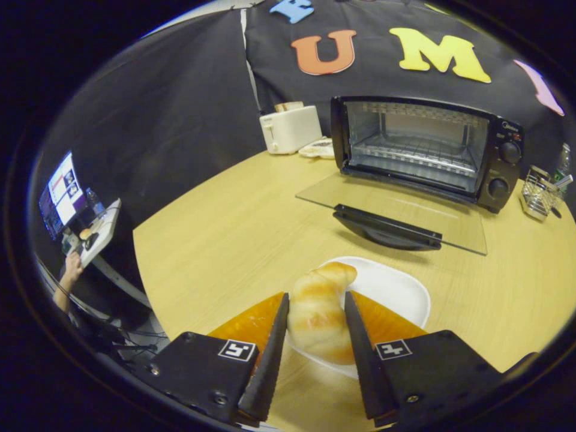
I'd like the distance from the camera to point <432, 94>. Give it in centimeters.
39.2 centimeters.
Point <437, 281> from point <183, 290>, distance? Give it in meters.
0.346 meters.
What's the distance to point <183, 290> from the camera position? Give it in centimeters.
23.9 centimeters.
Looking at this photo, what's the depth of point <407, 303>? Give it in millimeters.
145 millimeters.
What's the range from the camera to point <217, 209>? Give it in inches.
16.4 inches.
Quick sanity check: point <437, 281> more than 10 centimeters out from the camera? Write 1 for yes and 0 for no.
1
